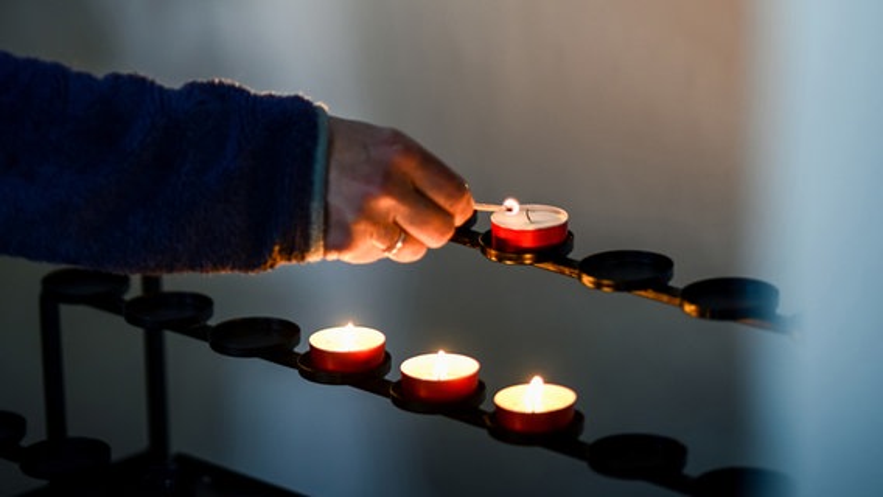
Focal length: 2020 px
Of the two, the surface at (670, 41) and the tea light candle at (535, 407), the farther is the surface at (670, 41).
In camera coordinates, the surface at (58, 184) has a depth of 946 mm.
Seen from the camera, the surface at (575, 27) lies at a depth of 1160 mm.
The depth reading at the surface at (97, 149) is 949 mm.
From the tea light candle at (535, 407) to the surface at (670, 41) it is 258 mm.
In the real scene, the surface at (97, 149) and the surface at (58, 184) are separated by 24 mm, point to point.
